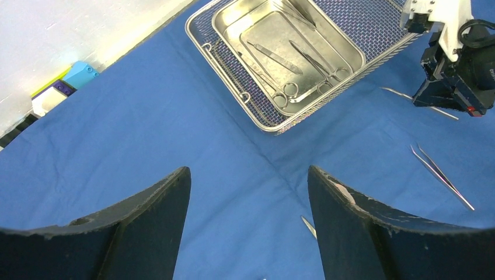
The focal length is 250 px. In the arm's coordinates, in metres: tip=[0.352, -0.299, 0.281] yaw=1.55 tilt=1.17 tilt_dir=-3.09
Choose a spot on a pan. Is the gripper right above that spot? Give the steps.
Pan: at (233, 20)
Where the gripper would land: (276, 197)
Offset right in the picture ≈ -0.066 m
Offset up in the picture ≈ 0.317 m
Picture right, in the arm's axes = (cos(yaw), sin(yaw)) = (cos(1.55), sin(1.55)) = (0.021, 1.000)
Picture up, in the arm's axes = (-sin(yaw), cos(yaw)) = (-1.000, 0.021)
Move = offset right × picture right + offset up × picture up = -0.066 × (0.021, 1.000) + 0.317 × (-1.000, 0.021) = (-0.318, -0.059) m
Target = tip + move = (0.352, -0.299) + (-0.318, -0.059) = (0.034, -0.358) m
Distance to move = √((-0.318)² + (-0.059)²) = 0.323 m
Lined up (within 0.02 m)? 0.323 ≥ 0.02, so no
